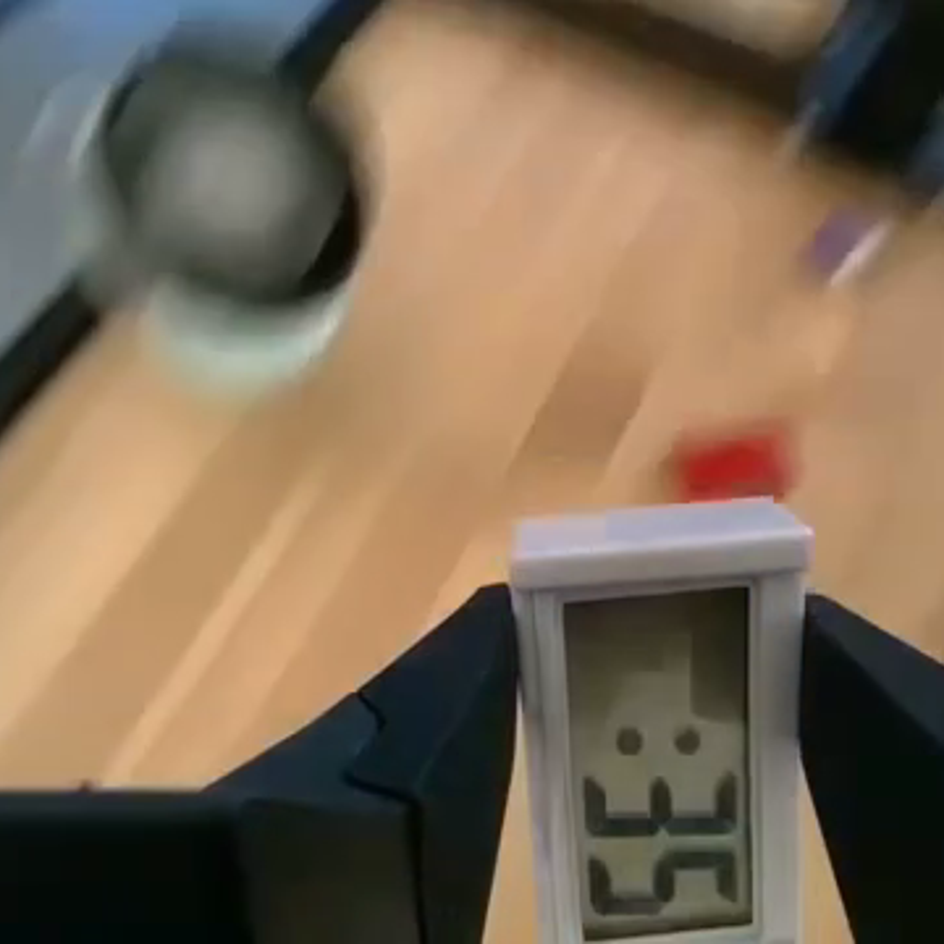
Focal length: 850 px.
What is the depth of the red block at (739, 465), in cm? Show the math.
Real span ≈ 6.2 cm
Edge pixels: (675, 468), (790, 463)
Apparent span = √((790 − 675)² + (468 − 463)²) = 115 px
Depth = focal length × real span / apparent span = 850 × 6.2 / 115 = 45.8 cm
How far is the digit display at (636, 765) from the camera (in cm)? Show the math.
Real span ≈ 2.1 cm
Edge pixels: (573, 768), (749, 760)
Apparent span = √((749 − 573)² + (768 − 760)²) = 176 px
Depth = focal length × real span / apparent span = 850 × 2.1 / 176 = 10.1 cm
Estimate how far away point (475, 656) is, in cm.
8.3
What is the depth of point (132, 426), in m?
0.445
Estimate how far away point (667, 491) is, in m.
0.460
